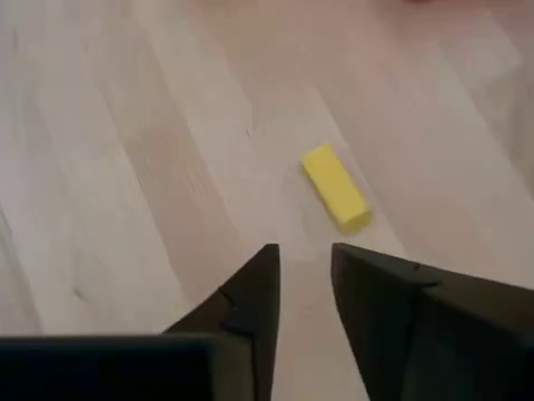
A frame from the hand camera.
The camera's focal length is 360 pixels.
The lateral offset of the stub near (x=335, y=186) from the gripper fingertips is one inch right.
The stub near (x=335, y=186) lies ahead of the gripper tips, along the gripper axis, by five inches.
